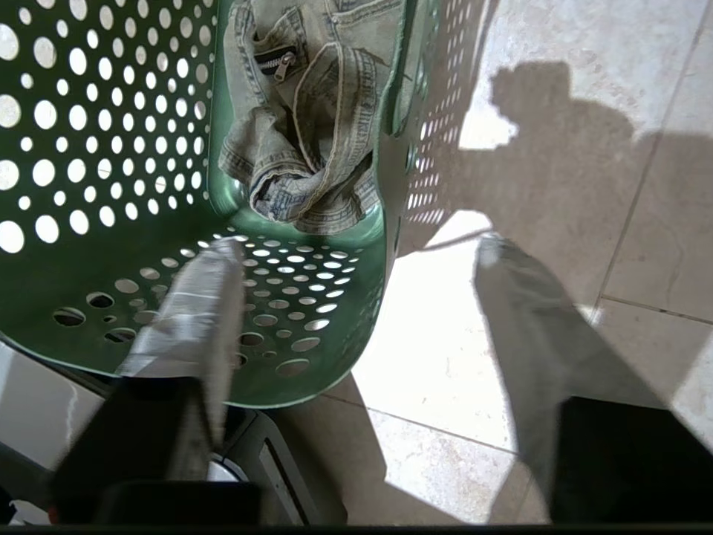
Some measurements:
Measured from the camera, the spot at pixel [255, 81] is 0.490 m away.
From the spot at pixel [484, 374] to the spot at pixel [261, 52] it is 0.406 m.
The camera sees the spot at pixel [558, 146] at a depth of 0.483 m.
From where the picture was taken, the spot at pixel [484, 374] is about 0.543 m away.
Measured in 3D, the distance from the spot at pixel [428, 441] to the spot at pixel [558, 146] is 0.357 m.
From the camera, the spot at pixel [428, 441] is more distant than the spot at pixel [179, 113] by 0.119 m.
